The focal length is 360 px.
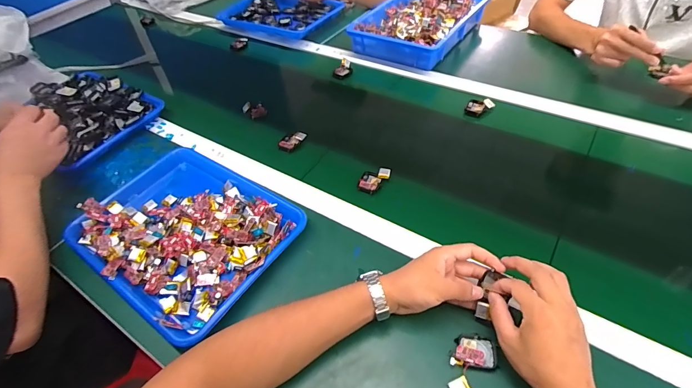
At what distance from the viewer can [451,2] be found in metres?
0.958

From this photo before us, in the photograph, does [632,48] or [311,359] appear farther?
[632,48]

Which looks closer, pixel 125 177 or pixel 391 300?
pixel 391 300

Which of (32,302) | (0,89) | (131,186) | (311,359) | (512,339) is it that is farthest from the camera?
(0,89)

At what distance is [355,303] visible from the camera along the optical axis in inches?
16.69

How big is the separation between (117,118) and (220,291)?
48.8 cm

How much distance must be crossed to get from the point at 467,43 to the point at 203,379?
941 mm

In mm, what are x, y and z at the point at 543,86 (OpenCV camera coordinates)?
(447, -245, 831)

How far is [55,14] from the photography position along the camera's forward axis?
156.1 centimetres

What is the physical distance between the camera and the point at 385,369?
1.424 ft

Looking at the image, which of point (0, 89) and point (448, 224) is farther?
point (0, 89)

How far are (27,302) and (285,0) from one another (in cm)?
100.8

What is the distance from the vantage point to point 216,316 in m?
0.465

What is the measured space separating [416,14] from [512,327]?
0.824 m

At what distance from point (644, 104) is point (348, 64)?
0.615m

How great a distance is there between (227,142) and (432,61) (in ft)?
1.579

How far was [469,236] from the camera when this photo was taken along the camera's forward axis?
1.985ft

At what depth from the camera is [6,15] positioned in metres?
0.764

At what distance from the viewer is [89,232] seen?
577 mm

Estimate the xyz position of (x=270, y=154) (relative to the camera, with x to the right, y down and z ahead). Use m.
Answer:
(-0.143, -0.074, 0.689)

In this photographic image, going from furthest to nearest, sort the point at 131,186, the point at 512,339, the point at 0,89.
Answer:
the point at 0,89 > the point at 131,186 > the point at 512,339

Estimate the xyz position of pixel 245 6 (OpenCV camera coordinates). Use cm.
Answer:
(-29.9, -55.6, 107.2)

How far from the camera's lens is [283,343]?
39.6 centimetres
